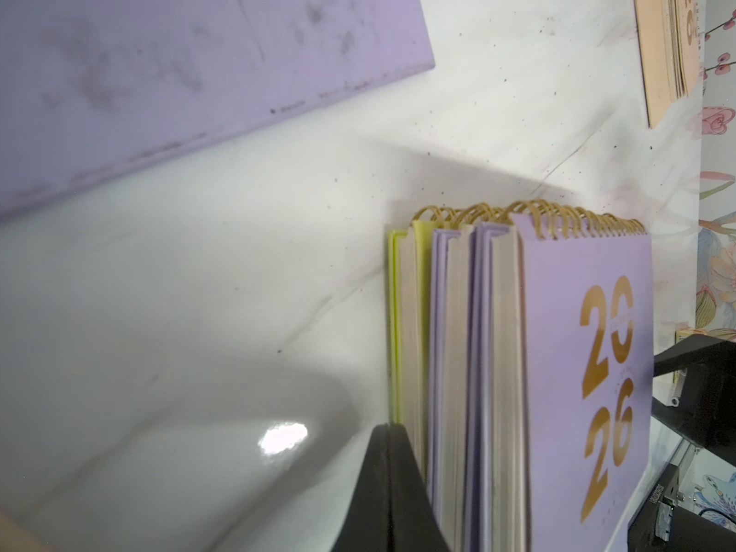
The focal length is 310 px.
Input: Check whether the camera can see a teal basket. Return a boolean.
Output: False
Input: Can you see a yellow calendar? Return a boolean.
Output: True
